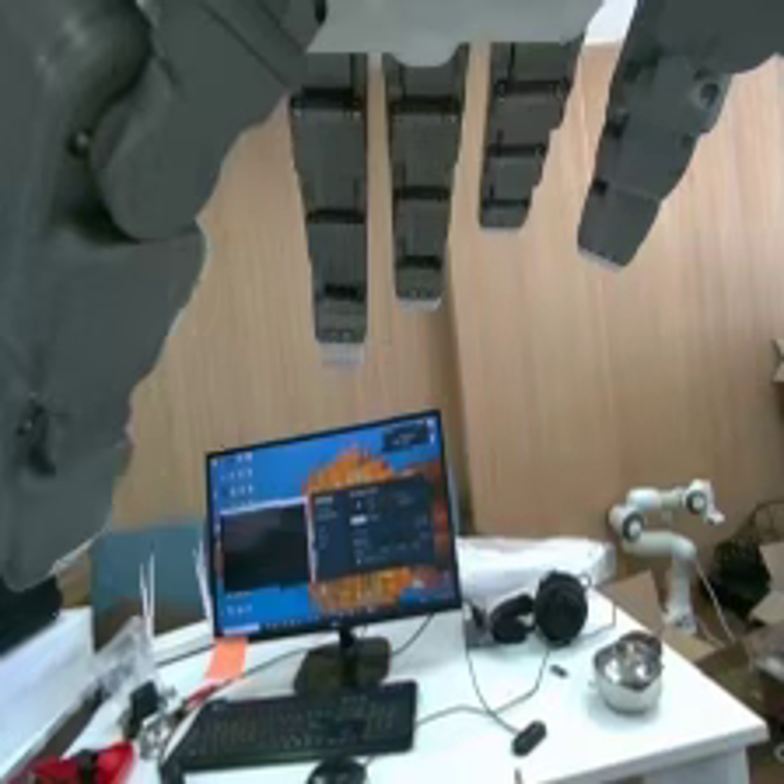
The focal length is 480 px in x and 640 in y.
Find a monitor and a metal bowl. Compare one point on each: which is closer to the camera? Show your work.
Monitor: pixel (334, 526), depth ≈ 105.0 cm
Metal bowl: pixel (631, 670), depth ≈ 78.7 cm
Comparison: 78.7 < 105.0
Answer: metal bowl
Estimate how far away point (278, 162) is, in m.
2.762
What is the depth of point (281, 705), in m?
0.932
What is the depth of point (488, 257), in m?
2.595
